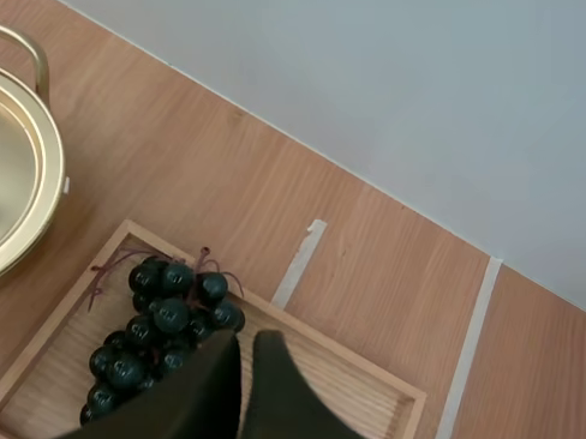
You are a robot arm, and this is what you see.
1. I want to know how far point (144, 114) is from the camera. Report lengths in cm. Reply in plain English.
Point (144, 114) sits about 40.0 centimetres away.
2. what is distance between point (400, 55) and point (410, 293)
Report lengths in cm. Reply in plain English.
Straight line: 20.0 centimetres.
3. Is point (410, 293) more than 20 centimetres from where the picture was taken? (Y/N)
Y
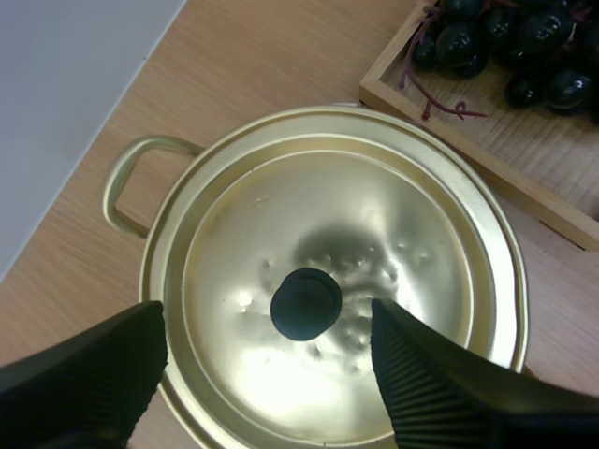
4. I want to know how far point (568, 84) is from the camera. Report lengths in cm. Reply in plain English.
Point (568, 84) sits about 17.1 centimetres away.
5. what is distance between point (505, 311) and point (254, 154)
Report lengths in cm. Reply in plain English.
Straight line: 12.7 centimetres.
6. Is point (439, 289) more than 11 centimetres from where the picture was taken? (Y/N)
Y
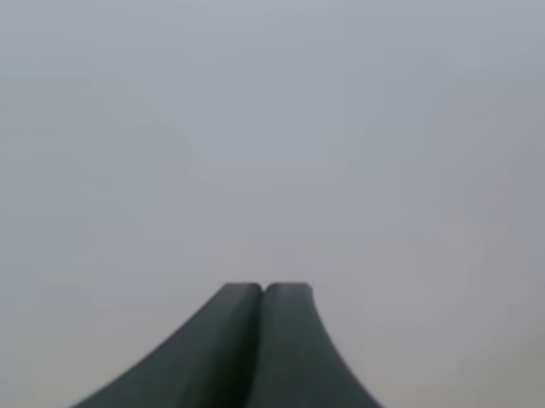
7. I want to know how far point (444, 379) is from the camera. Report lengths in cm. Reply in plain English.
Point (444, 379) sits about 50.3 centimetres away.
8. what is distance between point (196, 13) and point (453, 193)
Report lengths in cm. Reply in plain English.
Straight line: 17.7 centimetres.
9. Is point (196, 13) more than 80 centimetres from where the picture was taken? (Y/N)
N
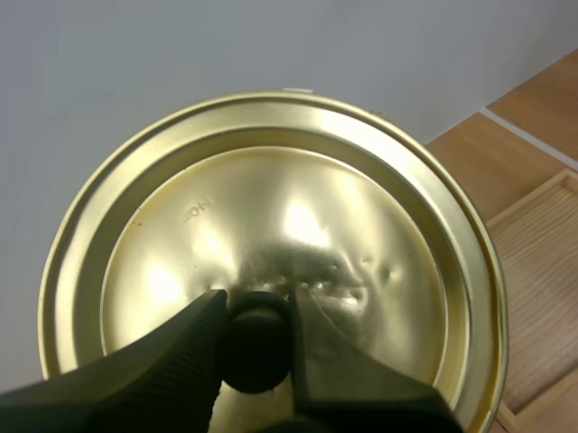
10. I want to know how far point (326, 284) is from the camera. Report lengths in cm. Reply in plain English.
Point (326, 284) sits about 13.5 centimetres away.
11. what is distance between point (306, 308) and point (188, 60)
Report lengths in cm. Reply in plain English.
Straight line: 22.2 centimetres.
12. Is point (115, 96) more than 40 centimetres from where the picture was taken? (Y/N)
N
